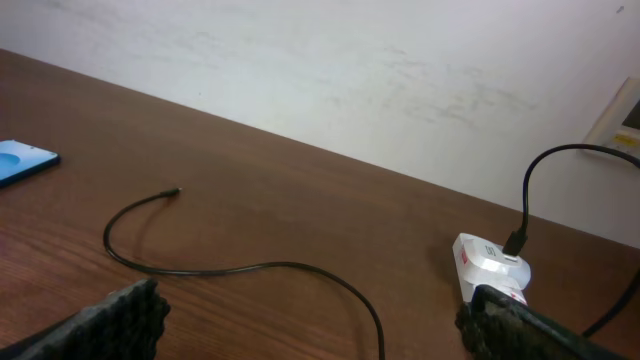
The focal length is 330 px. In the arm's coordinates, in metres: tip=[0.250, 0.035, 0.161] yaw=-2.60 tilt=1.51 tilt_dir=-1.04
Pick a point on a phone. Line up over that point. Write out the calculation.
Phone: pixel (25, 159)
Where the gripper would land: below the image
Offset right in the image ≈ -0.317 m
Offset up in the image ≈ 0.274 m
Image right, in the arm's axes = (cos(yaw), sin(yaw)) = (cos(-2.60), sin(-2.60)) = (-0.857, -0.516)
Image up, in the arm's axes = (-sin(yaw), cos(yaw)) = (0.516, -0.857)
Move = offset right · image right + offset up · image up = -0.317 · (-0.857, -0.516) + 0.274 · (0.516, -0.857) = (0.413, -0.071) m
Target = tip + move = (0.250, 0.035) + (0.413, -0.071) = (0.663, -0.036) m
Distance to move = √(0.413² + (-0.071)²) = 0.419 m
Already lined up (within 0.02 m)? 0.419 ≥ 0.02, so no
